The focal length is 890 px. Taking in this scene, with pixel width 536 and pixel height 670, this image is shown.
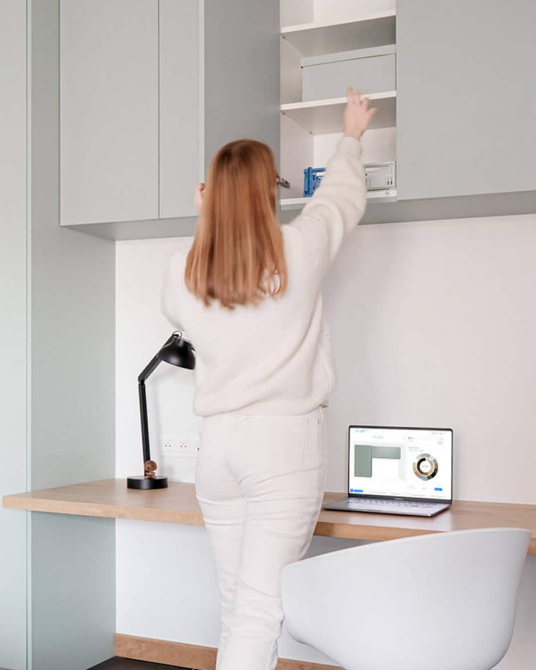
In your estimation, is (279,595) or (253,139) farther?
(253,139)

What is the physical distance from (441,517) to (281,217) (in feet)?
3.68

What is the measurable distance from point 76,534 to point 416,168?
1.78 m

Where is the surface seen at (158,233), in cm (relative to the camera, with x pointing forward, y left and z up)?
(341, 41, 38)

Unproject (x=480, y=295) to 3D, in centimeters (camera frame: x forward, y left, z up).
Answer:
(295, -70, 12)

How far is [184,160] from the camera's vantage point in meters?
3.10

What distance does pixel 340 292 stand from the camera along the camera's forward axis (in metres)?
3.15

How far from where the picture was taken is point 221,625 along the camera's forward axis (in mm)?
3022

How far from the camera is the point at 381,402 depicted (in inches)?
120

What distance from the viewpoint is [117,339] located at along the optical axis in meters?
3.57

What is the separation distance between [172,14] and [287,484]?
1.85 metres

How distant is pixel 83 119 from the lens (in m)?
3.30

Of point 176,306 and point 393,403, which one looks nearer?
point 176,306

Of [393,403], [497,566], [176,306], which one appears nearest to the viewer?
[497,566]

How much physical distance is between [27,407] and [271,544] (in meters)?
1.37

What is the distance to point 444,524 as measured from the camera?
242 cm

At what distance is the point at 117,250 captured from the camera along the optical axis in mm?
3591

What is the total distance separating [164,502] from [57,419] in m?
0.67

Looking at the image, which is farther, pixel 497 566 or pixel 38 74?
pixel 38 74

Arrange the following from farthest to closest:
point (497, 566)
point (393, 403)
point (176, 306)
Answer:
1. point (393, 403)
2. point (176, 306)
3. point (497, 566)

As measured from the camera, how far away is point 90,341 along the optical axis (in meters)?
3.43

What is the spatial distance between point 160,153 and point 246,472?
1456 millimetres

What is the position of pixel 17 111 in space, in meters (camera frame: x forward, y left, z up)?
(3.23, 0.88, 0.78)
